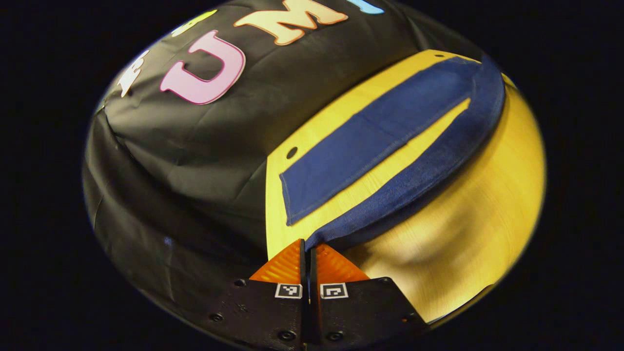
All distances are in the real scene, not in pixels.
range the spot at (387, 166) to the spot at (283, 221): 10.9 inches
the spot at (387, 166) distance from lens: 10.3 inches
the spot at (274, 224)–the spot at (412, 111) distance: 18.4 inches
range to the spot at (283, 221): 14.6 inches
viewer distance to the spot at (188, 157): 20.8 inches
depth order the spot at (204, 161) vs the spot at (274, 224) - farther: the spot at (204, 161)
